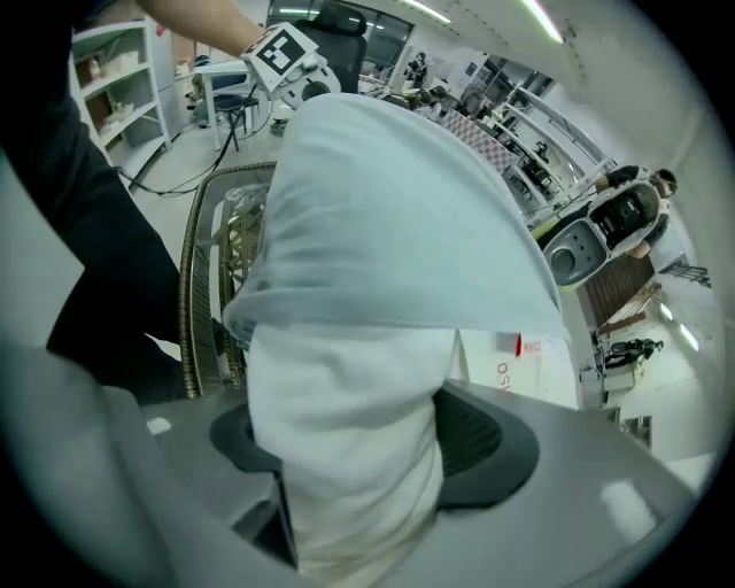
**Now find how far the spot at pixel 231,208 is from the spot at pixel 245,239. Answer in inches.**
around 2.7 inches

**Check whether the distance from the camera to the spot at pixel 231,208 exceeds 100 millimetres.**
yes

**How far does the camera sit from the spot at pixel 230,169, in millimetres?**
around 225 millimetres

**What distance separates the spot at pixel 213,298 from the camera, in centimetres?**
around 17.2 centimetres

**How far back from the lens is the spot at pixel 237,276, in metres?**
around 0.186 metres

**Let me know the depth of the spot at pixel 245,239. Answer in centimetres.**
around 20.5 centimetres

